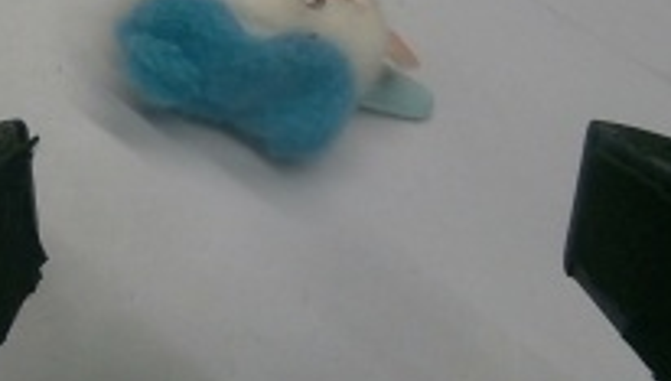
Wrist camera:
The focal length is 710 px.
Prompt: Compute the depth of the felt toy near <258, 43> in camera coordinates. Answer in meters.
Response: ~0.147 m

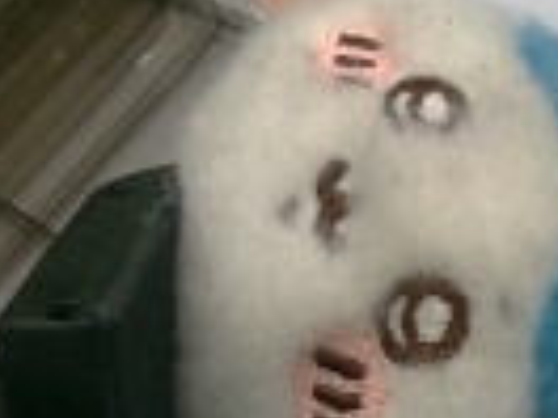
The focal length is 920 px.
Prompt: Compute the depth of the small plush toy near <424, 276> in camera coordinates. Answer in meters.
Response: ~0.078 m

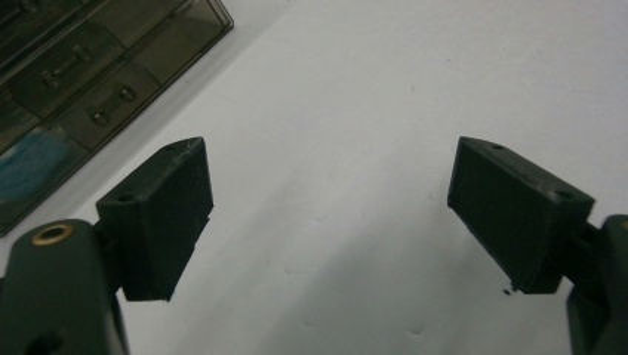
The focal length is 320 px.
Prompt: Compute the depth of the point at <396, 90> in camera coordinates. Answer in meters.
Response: ~0.159 m

